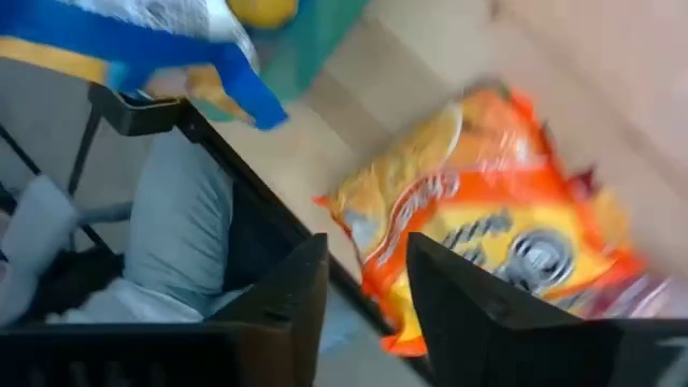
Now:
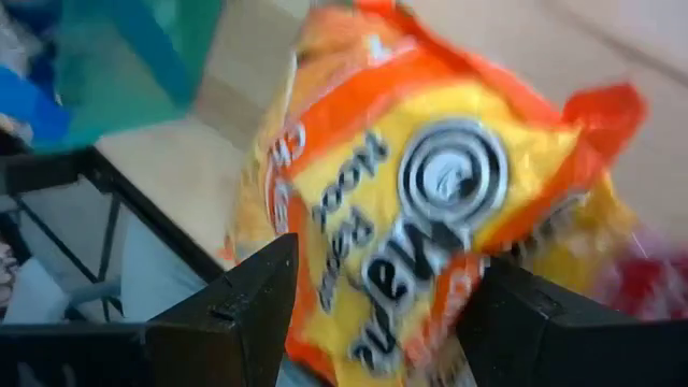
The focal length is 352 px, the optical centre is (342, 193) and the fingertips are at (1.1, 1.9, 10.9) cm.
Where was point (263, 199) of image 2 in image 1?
[393, 196]
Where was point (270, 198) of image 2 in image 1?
[402, 199]
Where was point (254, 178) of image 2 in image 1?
[392, 181]
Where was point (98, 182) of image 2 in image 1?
[190, 132]
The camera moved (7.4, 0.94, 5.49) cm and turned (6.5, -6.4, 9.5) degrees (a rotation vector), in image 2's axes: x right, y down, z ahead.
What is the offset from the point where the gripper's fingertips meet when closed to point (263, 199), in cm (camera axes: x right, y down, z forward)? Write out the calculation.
Match in image 1: (393, 196)
Lens distortion: small
With the camera's turn undone = (393, 196) rotated by (-6.5, 6.4, -9.5) degrees = (437, 224)
Parallax in x = 437 - 263 = 174 px
Pixels from centre = 437 - 342 = 95 px
Depth = (focal length × move right - pixels from centre × move ahead) / parallax = (352 × 7.4 - 95 × 5.49) / 174 = (2604.8 - 521.55) / 174 = 2083.25 / 174 = 12.0 cm
Right of the camera = (x - centre x) × depth / focal length = (263 - 342) × 12.0 / 352 = -2.7 cm
Down from the camera = (y - centre y) × depth / focal length = (199 - 193) × 12.0 / 352 = 0.2 cm
Offset = (right, down, depth) - fingertips = (-2.7, 0.2, 12.0) - (1.1, 1.9, 10.9) = (-3.8, -1.7, 1.1) cm
If I closed now, would that point be between the fingertips? no
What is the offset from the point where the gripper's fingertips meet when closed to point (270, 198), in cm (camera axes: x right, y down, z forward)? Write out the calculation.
Match in image 1: (402, 199)
Lens distortion: small
With the camera's turn undone = (402, 199) rotated by (-6.5, 6.4, -9.5) degrees = (447, 226)
Parallax in x = 447 - 270 = 177 px
Pixels from centre = 447 - 342 = 105 px
Depth = (focal length × move right - pixels from centre × move ahead) / parallax = (352 × 7.4 - 105 × 5.49) / 177 = (2604.8 - 576.45) / 177 = 2028.35 / 177 = 11.5 cm
Right of the camera = (x - centre x) × depth / focal length = (270 - 342) × 11.5 / 352 = -2.4 cm
Down from the camera = (y - centre y) × depth / focal length = (198 - 193) × 11.5 / 352 = 0.2 cm
Offset = (right, down, depth) - fingertips = (-2.4, 0.2, 11.5) - (1.1, 1.9, 10.9) = (-3.5, -1.7, 0.6) cm
If I closed now, would that point be between the fingertips? maybe
